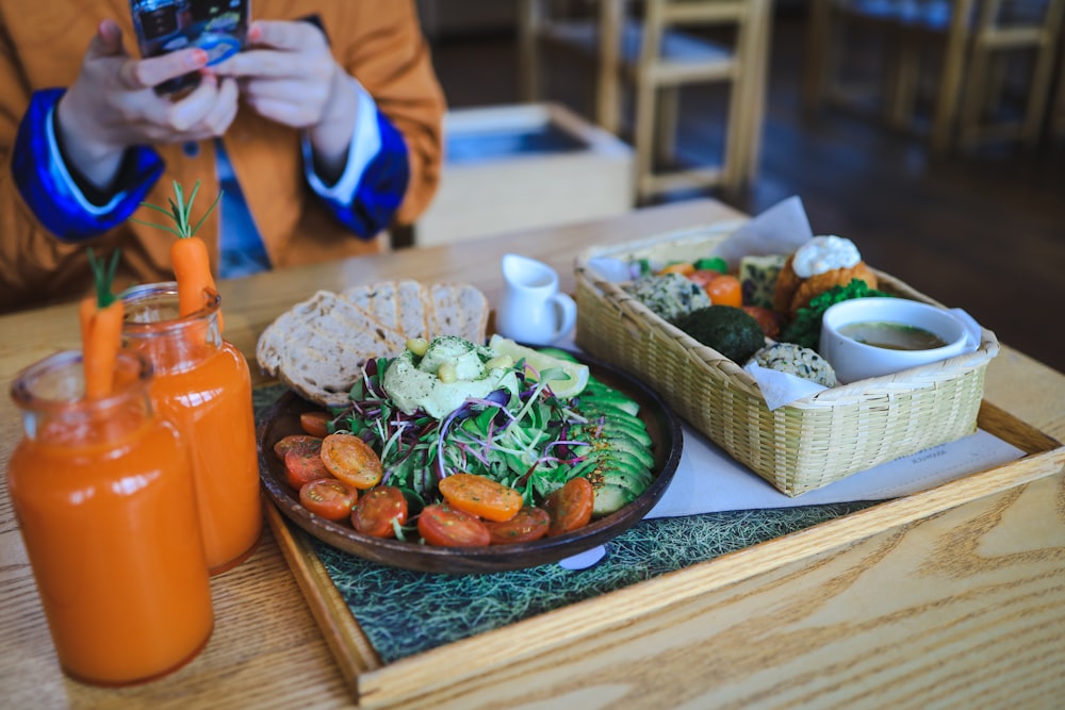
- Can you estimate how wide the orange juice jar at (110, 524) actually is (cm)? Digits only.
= 7.9
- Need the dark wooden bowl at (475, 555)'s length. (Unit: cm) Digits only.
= 20.5
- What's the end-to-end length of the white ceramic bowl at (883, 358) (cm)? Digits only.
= 9.2
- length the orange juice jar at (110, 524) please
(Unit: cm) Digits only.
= 15.4
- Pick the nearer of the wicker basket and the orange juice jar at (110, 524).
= orange juice jar
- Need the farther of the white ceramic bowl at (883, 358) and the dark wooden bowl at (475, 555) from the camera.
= white ceramic bowl
